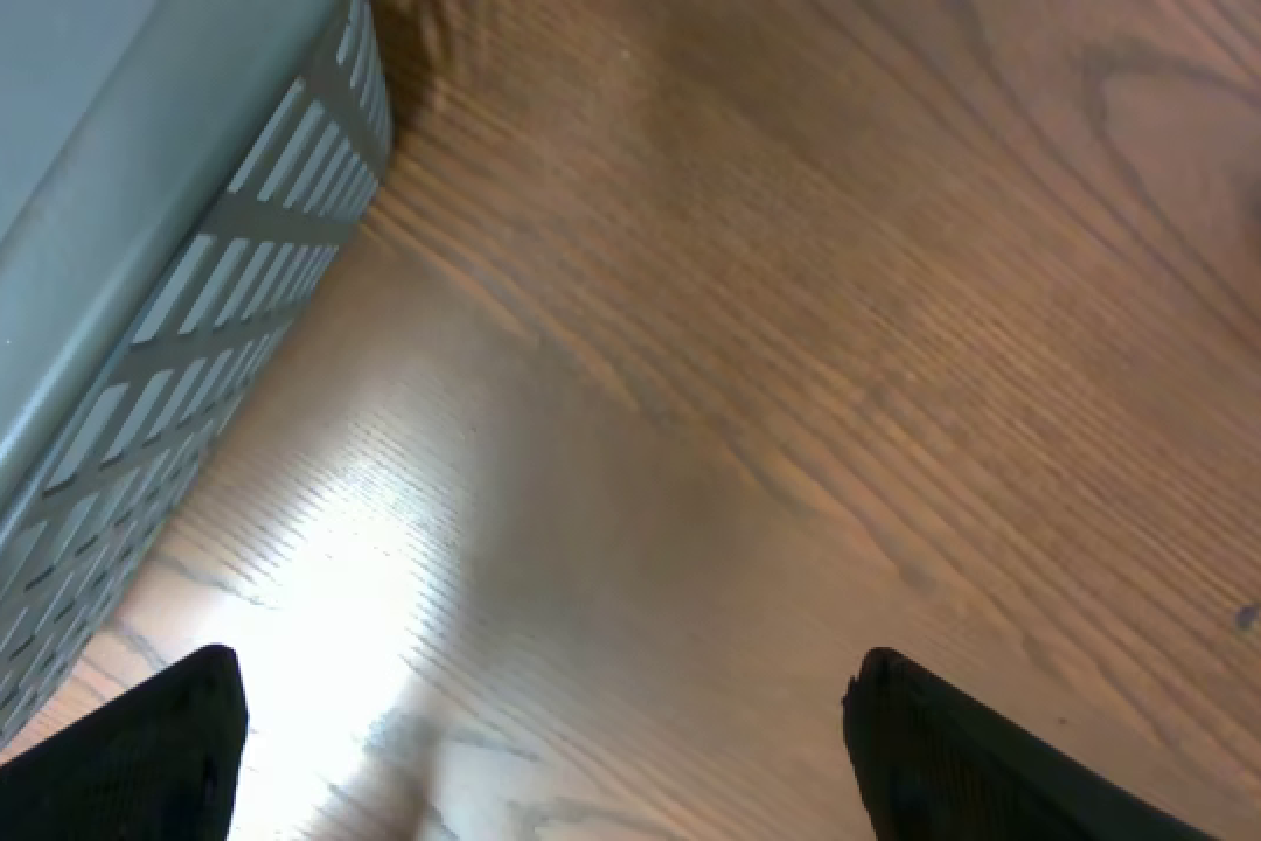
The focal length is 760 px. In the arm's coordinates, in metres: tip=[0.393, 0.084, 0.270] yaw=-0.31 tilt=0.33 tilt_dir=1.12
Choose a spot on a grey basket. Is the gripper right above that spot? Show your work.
Grey basket: pixel (45, 304)
Where the gripper would land: (510, 413)
Error right in the picture: about -0.071 m
Error up in the picture: about 0.048 m
Picture right, in the arm's axes = (cos(yaw), sin(yaw)) = (cos(-0.31), sin(-0.31)) = (0.952, -0.305)
Picture up, in the arm's axes = (-sin(yaw), cos(yaw)) = (0.305, 0.952)
Move = error right * picture right + error up * picture up = -0.071 * (0.952, -0.305) + 0.048 * (0.305, 0.952) = (-0.053, 0.067) m
Goal = tip + move = (0.393, 0.084) + (-0.053, 0.067) = (0.340, 0.151) m
Length of the move = sqrt((-0.053)^2 + 0.067^2) = 0.085 m
Lined up (within 0.02 m)? 0.085 >= 0.02, so no
